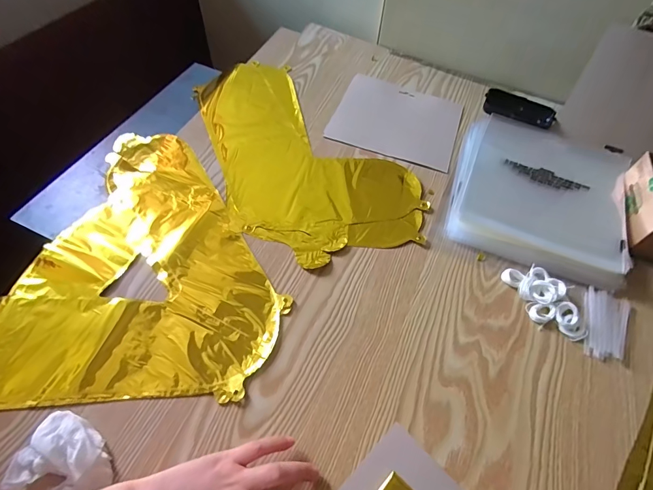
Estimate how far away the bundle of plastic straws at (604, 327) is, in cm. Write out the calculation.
Opposite edges: (604, 290), (604, 359)
Actual span ≈ 7.8 cm
Span in the image = 359 - 290 = 69 px
Focal length ≈ 380 px
Depth = focal length × actual span / span in the image = 380 × 7.8 / 69 = 43.0 cm
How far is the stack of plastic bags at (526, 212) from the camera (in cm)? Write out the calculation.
Opposite edges: (453, 177), (626, 232)
Actual span ≈ 25.1 cm
Span in the image = √((626 - 453)² + (232 - 177)²) = 182 px
Depth = focal length × actual span / span in the image = 380 × 25.1 / 182 = 52.4 cm
